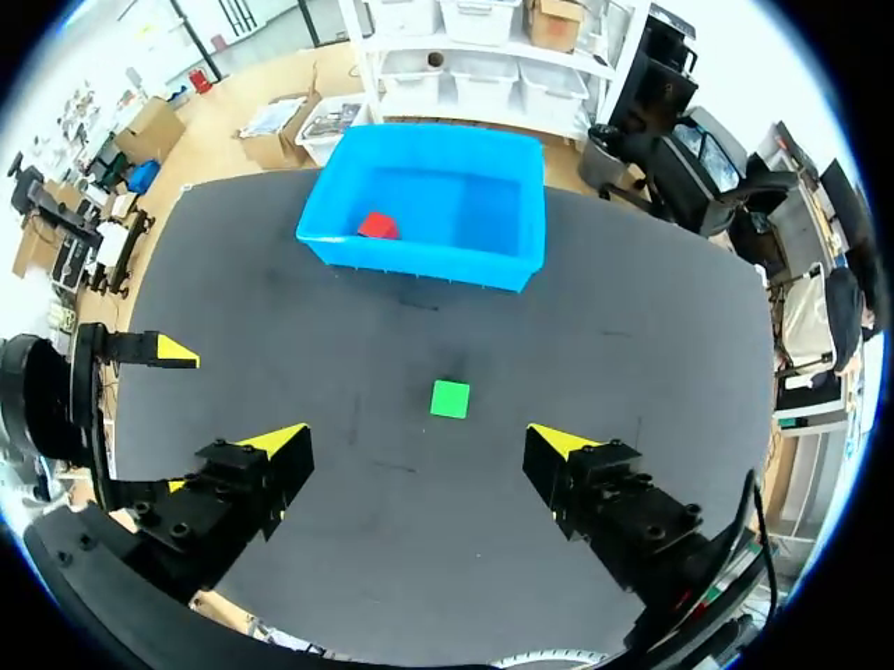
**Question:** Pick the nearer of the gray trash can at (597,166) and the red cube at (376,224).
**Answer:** The red cube.

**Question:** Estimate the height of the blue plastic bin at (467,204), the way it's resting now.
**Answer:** Roughly 7.0 cm.

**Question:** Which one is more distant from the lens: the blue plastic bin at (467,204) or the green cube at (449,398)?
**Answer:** The blue plastic bin.

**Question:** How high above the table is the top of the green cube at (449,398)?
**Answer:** Roughly 2.9 cm.

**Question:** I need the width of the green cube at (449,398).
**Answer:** Roughly 2.9 cm.

